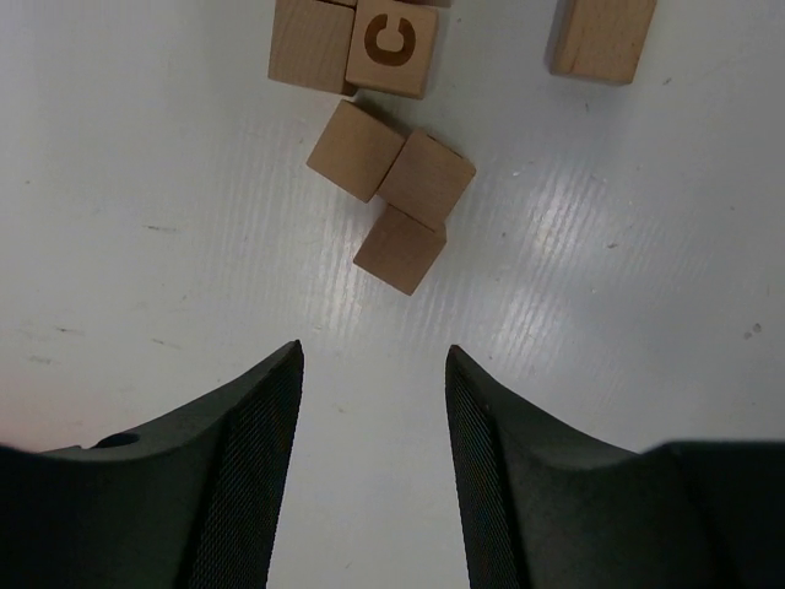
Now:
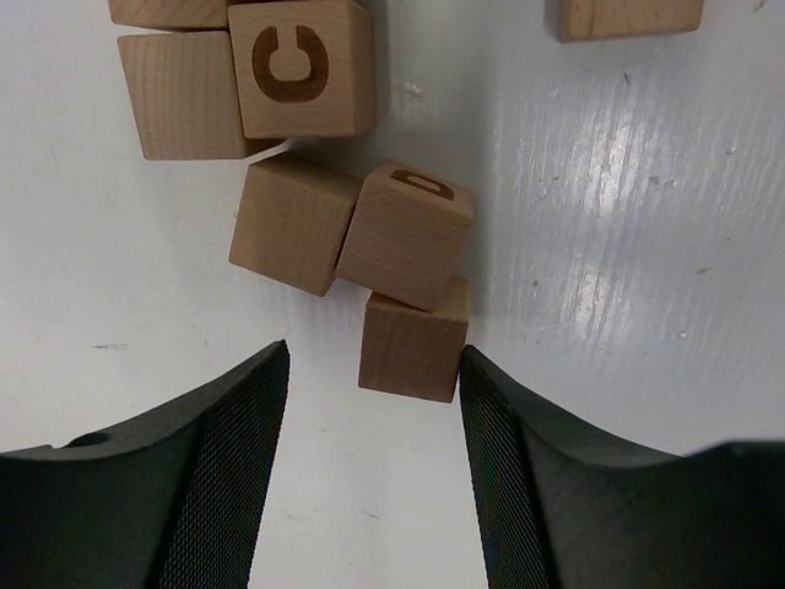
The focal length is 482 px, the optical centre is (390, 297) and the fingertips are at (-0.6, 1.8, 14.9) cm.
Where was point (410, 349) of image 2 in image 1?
[400, 246]
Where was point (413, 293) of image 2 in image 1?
[427, 216]
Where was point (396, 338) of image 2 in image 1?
[395, 234]
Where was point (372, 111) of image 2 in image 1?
[425, 86]
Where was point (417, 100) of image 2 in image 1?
[453, 89]
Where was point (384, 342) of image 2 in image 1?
[386, 235]
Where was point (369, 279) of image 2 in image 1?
[399, 200]
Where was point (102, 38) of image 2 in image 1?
out of view
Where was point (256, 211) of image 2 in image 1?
[339, 131]
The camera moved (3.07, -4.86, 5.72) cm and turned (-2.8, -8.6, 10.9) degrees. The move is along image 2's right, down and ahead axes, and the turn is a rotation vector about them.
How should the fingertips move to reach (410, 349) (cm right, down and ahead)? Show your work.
Match in image 1: (400, 246)
Lens distortion: small
Corrected for the turn = (400, 246) rotated by (2.8, 8.6, -10.9) degrees = (461, 213)
Disparity in y = 213 - 349 = -136 px
Pixels from centre = 213 - 297 = -84 px
Depth = (focal length * move down - pixels from centre * move ahead) / disparity = (482 * (-4.86) - (-84) * 5.72) / (-136) = (-2342.52 - (-480.48)) / (-136) = -1862.04 / (-136) = 13.7 cm
Right of the camera = (x - centre x) * depth / focal length = (410 - 390) * 13.7 / 482 = 0.6 cm
Down from the camera = (y - centre y) * depth / focal length = (349 - 297) * 13.7 / 482 = 1.5 cm
Offset = (right, down, depth) - fingertips = (0.6, 1.5, 13.7) - (-0.6, 1.8, 14.9) = (1.2, -0.3, -1.2) cm
Between the fingers? maybe
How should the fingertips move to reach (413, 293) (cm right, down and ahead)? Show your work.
Match in image 1: (427, 216)
Lens distortion: small
Corrected for the turn = (427, 216) rotated by (2.8, 8.6, -10.9) degrees = (483, 177)
Disparity in y = 177 - 293 = -116 px
Pixels from centre = 177 - 297 = -120 px
Depth = (focal length * move down - pixels from centre * move ahead) / disparity = (482 * (-4.86) - (-120) * 5.72) / (-116) = (-2342.52 - (-686.4)) / (-116) = -1656.12 / (-116) = 14.3 cm
Right of the camera = (x - centre x) * depth / focal length = (413 - 390) * 14.3 / 482 = 0.7 cm
Down from the camera = (y - centre y) * depth / focal length = (293 - 297) * 14.3 / 482 = -0.1 cm
Offset = (right, down, depth) - fingertips = (0.7, -0.1, 14.3) - (-0.6, 1.8, 14.9) = (1.3, -1.9, -0.6) cm
Between the fingers? maybe
